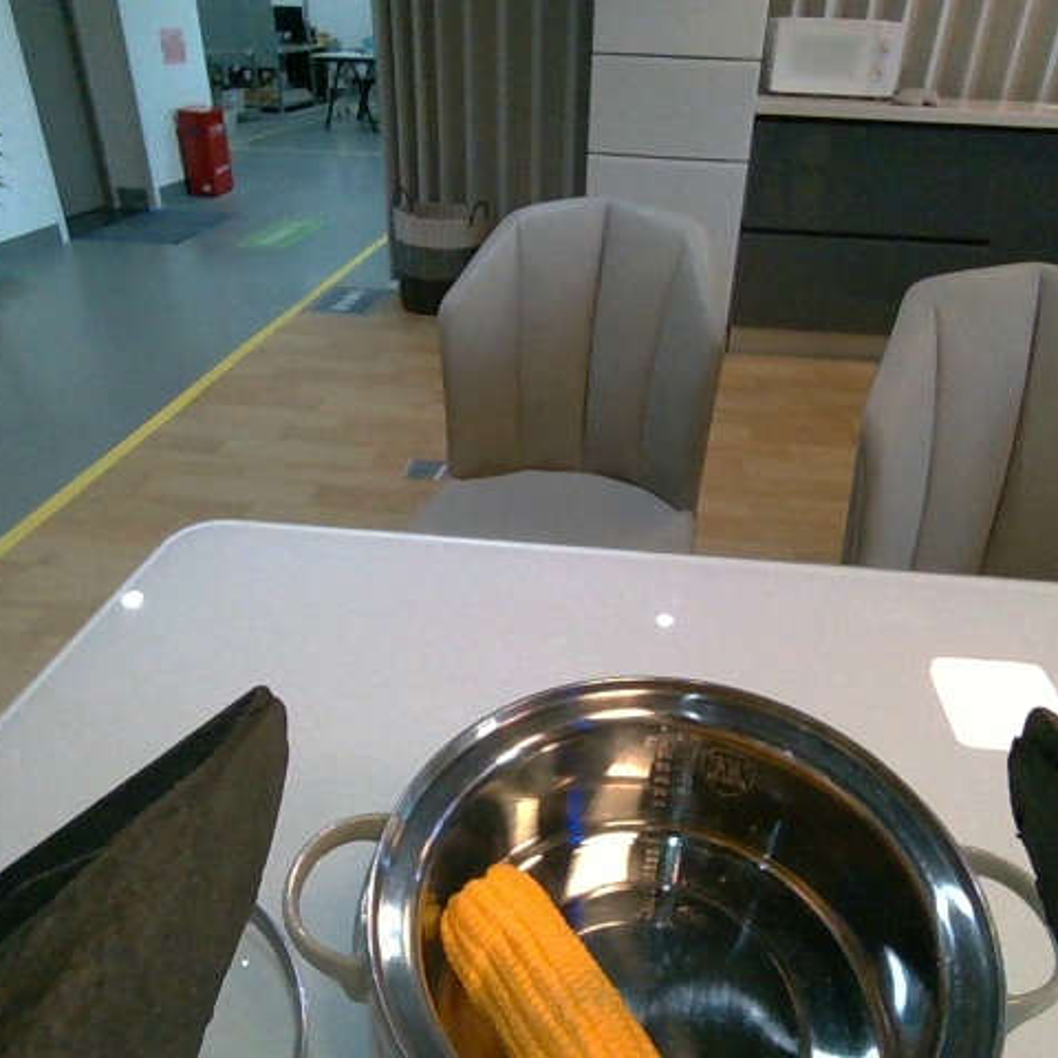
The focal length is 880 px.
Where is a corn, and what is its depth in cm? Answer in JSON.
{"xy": [534, 973], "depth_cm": 33.7}
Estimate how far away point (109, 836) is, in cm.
7.3
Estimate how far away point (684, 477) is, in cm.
148.8
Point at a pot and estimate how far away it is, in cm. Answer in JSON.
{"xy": [964, 915], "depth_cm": 34.0}
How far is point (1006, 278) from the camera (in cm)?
114.7
